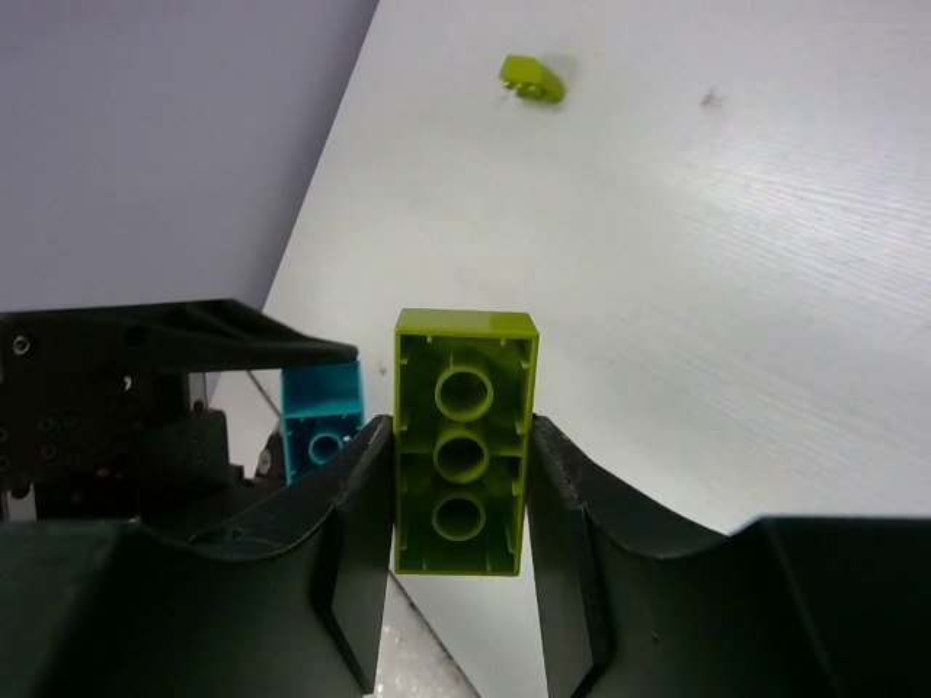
The vertical direction in the picture that takes the long lime lego located at (464, 444) to the small lime lego located at (531, 79) is up.
toward the small lime lego located at (531, 79), the camera-relative depth direction for the long lime lego located at (464, 444): farther
